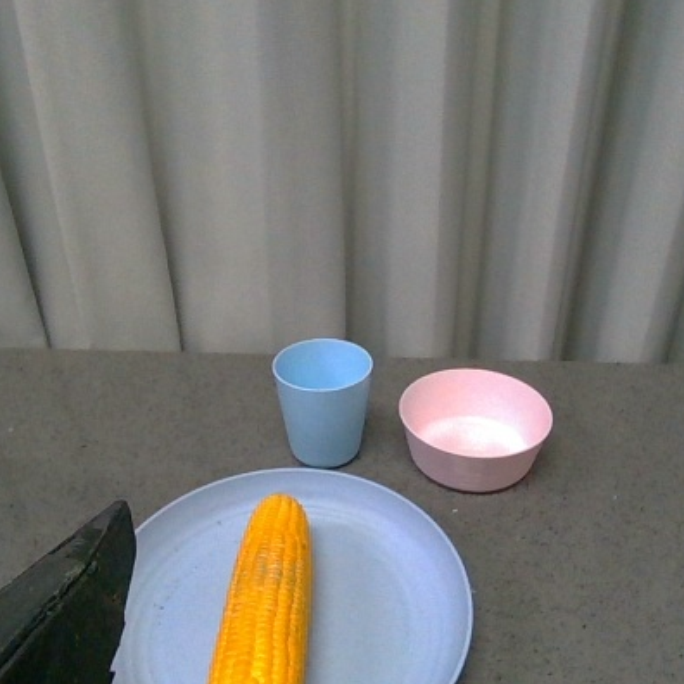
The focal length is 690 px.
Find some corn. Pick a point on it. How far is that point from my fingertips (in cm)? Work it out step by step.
Where the fingertips would meet: at (402, 519), depth ≈ 10.0 cm
Corn: at (256, 674), depth ≈ 33.8 cm
Ahead = object depth - fingertip depth = 33.8 - 10.0 = 23.8 cm
Right of the fingertips ≈ -5.3 cm
Down from the fingertips ≈ 13.1 cm
Straight-line distance = √(ahead² + right² + down²) = √(23.8² + (-5.3)² + 13.1²) = 27.7 cm
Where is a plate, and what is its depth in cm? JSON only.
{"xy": [391, 627], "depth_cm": 41.5}
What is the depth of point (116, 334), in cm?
71.2
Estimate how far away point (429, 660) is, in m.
0.389
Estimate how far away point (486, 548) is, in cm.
47.9
